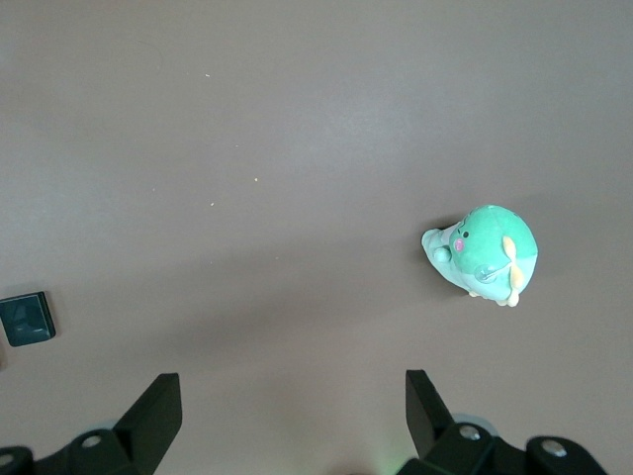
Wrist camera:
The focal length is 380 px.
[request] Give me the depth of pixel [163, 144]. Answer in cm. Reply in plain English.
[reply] The distance from the camera to pixel [163, 144] is 61.3 cm.
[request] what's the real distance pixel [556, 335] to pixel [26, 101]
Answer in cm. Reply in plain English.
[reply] Taking depth into account, pixel [556, 335] and pixel [26, 101] are 96.5 cm apart.
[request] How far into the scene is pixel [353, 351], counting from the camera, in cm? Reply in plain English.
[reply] In camera coordinates, pixel [353, 351] has a depth of 66.7 cm.
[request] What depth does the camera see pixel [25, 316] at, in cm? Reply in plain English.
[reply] Pixel [25, 316] appears at a camera distance of 63.6 cm.
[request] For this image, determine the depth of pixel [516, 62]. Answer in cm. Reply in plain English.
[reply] From the viewpoint of this photo, pixel [516, 62] is 59.8 cm away.
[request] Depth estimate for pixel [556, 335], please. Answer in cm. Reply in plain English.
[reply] Pixel [556, 335] appears at a camera distance of 66.6 cm.
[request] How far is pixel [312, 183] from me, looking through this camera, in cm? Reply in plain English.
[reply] Measured from the camera, pixel [312, 183] is 62.4 cm away.
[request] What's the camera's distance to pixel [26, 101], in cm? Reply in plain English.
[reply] The depth of pixel [26, 101] is 60.2 cm.
